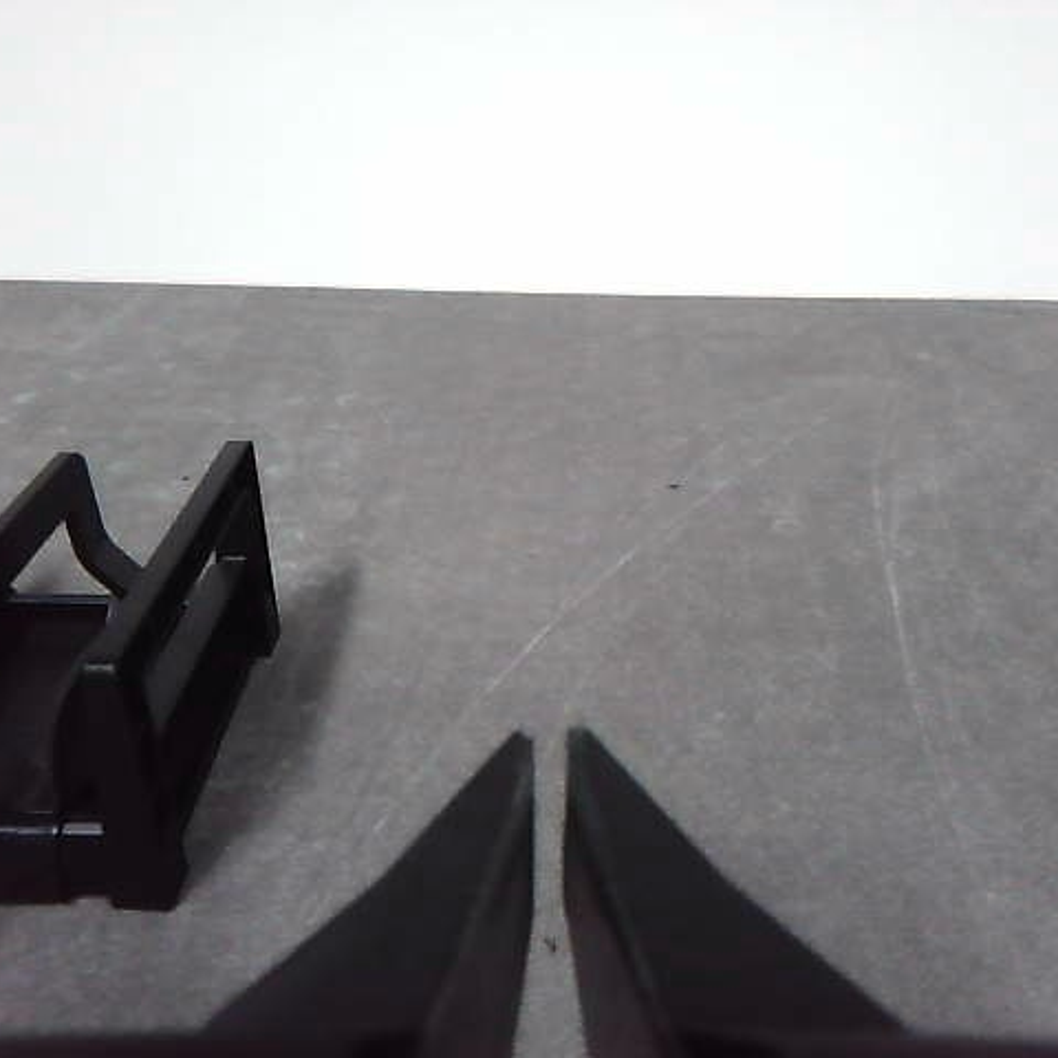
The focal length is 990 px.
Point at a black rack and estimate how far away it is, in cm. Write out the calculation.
Pixel: (23, 710)
Edges: (51, 461), (51, 900)
Size in the image = 900 - 461 = 439 px
Actual size ≈ 12.7 cm
Distance = focal length × actual size / size in the image = 990 × 12.7 / 439 = 28.6 cm
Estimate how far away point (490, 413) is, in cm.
52.9
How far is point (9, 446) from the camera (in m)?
0.48
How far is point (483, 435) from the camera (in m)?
0.51
